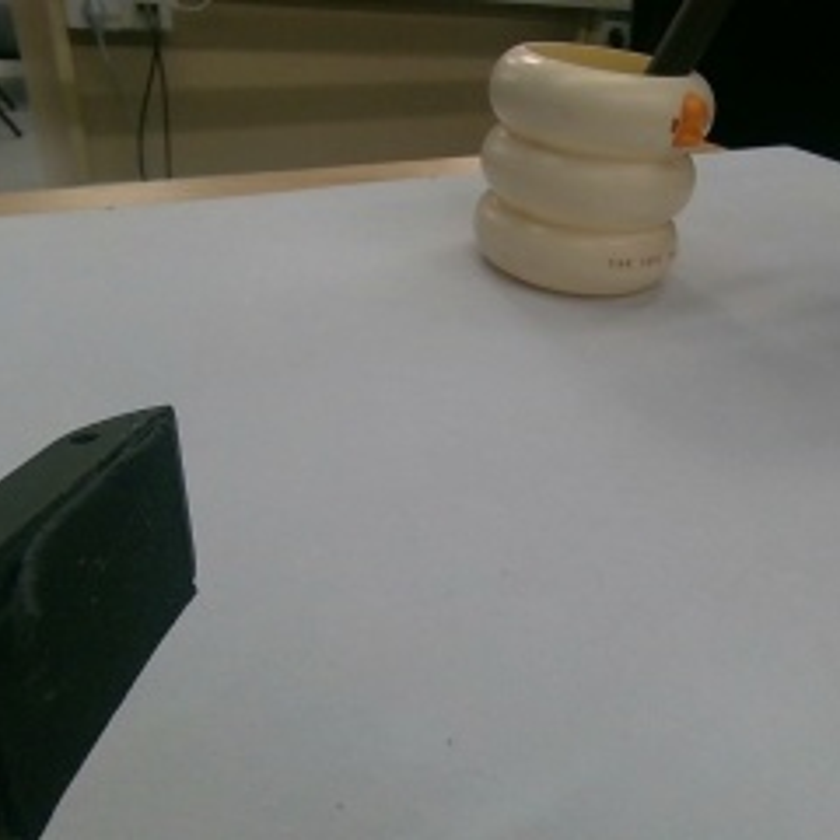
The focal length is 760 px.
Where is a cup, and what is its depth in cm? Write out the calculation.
Location: (589, 166)
Endpoints: (480, 155), (692, 184)
Apparent span = sqrt((692 - 480)^2 + (184 - 155)^2) = 214 px
Physical span: about 9.7 cm
Depth = focal length * physical span / apparent span = 760 * 9.7 / 214 = 34.4 cm
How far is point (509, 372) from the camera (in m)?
0.293
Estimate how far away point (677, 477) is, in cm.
24.6
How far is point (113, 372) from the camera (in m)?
0.260
